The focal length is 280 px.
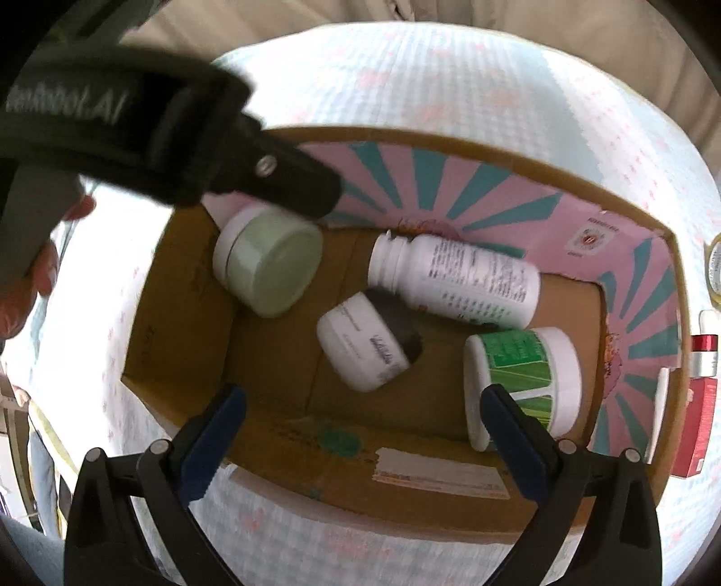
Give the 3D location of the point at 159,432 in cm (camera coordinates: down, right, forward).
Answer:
(12.7, -20.1, 19.9)

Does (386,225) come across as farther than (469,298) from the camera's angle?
Yes

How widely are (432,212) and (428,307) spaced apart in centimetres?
6.3

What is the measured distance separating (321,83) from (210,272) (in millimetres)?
308

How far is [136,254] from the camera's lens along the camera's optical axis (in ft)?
0.871

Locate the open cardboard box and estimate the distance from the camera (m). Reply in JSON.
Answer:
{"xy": [189, 289], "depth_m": 0.156}

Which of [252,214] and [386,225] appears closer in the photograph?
[252,214]

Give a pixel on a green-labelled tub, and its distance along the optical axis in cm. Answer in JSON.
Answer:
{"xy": [522, 383], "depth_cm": 11.0}

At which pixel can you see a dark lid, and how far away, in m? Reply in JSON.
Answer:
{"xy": [397, 318], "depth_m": 0.152}

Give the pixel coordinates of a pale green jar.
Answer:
[270,264]

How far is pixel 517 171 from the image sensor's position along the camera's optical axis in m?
0.116

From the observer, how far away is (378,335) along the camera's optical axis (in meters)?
0.148

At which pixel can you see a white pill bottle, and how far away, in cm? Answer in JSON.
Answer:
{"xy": [455, 282], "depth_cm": 14.7}

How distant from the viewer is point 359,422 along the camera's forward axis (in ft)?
0.577

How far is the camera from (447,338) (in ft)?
0.591

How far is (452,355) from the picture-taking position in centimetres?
17.6

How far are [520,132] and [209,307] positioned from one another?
13.31 inches

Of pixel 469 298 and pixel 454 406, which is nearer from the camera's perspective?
pixel 469 298

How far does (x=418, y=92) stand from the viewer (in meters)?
0.253

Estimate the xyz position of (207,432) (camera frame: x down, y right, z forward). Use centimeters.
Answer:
(4.2, -5.1, 7.5)

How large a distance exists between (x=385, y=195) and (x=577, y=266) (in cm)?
14.9

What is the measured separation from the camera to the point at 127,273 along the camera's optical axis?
0.260m
